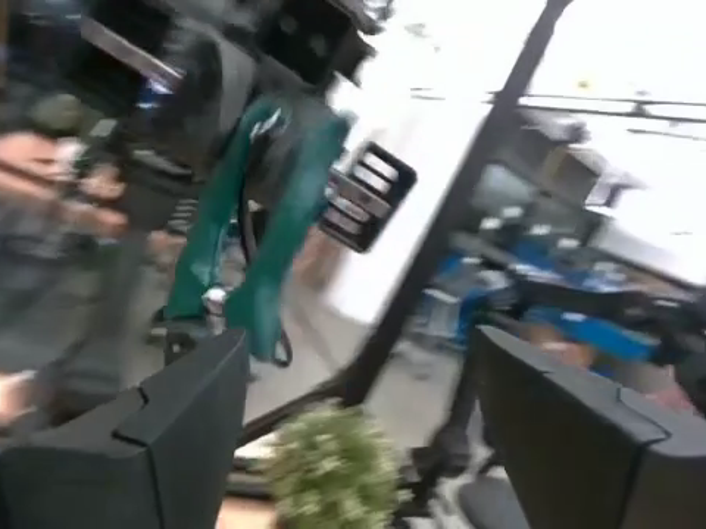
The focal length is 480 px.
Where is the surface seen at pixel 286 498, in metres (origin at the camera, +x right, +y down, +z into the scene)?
(-0.084, 0.294, 0.586)

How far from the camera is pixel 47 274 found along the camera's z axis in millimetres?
2684

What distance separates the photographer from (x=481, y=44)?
13.308 ft

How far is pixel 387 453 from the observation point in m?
0.644

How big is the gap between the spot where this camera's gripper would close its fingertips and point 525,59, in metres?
0.645

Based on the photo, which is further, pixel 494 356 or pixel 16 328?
pixel 16 328

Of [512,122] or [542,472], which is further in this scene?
[512,122]

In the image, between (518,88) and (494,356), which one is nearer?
(494,356)

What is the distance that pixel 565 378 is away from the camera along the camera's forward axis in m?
0.078

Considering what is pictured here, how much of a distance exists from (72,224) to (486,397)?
6.611ft

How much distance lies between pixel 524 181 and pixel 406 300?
13.435 feet

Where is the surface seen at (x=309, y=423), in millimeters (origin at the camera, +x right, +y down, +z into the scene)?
(-60, 217, 640)

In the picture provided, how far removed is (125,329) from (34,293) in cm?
234.0

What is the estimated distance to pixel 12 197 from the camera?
175.3 centimetres

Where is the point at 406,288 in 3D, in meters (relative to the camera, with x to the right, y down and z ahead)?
(0.078, 0.036, 0.713)

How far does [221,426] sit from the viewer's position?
0.083 m

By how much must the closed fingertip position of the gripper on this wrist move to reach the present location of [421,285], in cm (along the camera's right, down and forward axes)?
(9.6, 1.2, 59.6)

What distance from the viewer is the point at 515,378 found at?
0.283 ft

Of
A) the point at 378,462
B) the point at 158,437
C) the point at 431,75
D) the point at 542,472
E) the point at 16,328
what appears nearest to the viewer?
the point at 158,437

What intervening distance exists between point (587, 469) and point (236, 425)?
0.061m

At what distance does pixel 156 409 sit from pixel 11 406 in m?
0.804

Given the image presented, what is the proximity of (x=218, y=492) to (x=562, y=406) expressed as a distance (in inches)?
2.33

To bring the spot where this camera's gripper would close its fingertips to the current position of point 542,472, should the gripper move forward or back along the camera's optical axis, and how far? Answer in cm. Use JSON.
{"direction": "back", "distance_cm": 3.0}

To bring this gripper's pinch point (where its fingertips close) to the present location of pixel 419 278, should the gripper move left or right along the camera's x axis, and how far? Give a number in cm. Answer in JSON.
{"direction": "right", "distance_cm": 9.4}

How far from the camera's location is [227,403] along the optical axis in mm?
86

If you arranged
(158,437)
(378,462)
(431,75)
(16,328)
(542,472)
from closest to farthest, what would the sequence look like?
(158,437) < (542,472) < (378,462) < (16,328) < (431,75)

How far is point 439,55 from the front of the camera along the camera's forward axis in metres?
4.202
